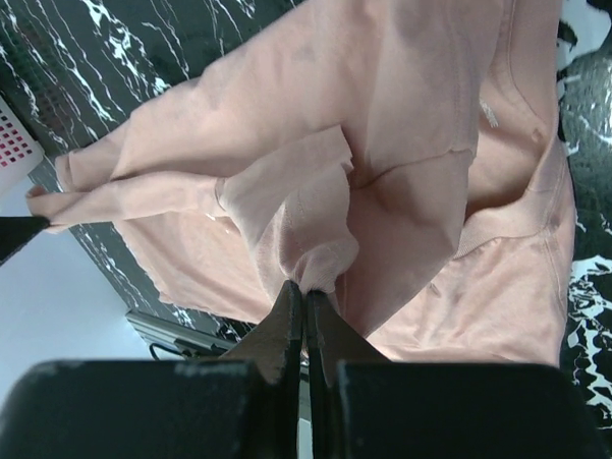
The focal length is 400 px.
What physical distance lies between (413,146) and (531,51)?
0.223ft

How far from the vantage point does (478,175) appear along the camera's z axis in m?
0.241

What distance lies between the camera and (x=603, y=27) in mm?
172

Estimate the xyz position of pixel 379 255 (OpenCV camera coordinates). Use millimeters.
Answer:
(35, 13, 189)

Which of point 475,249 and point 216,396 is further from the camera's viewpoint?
point 475,249

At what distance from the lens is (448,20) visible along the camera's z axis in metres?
0.189

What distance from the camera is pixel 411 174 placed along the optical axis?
0.217 meters

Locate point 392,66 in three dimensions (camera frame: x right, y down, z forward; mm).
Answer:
(45, -84, 207)

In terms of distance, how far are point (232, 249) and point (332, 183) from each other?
11.87 inches

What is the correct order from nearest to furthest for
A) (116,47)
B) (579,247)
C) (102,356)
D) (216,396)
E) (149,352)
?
(216,396), (579,247), (116,47), (102,356), (149,352)

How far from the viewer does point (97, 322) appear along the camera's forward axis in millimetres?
904

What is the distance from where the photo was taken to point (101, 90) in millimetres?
425

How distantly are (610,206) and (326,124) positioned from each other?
0.171 metres

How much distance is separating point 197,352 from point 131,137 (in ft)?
1.584

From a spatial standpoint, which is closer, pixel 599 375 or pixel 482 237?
pixel 482 237

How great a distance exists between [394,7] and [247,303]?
0.396 metres

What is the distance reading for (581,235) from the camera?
22.9 centimetres

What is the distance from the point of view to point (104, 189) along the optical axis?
0.455 meters

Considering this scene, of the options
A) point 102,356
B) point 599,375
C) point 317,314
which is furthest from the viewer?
point 102,356

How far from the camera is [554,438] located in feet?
0.098

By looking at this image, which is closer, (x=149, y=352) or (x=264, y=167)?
(x=264, y=167)

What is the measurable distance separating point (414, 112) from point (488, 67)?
4.1 centimetres

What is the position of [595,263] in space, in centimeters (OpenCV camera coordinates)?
(17.3, 2.0, 23.4)
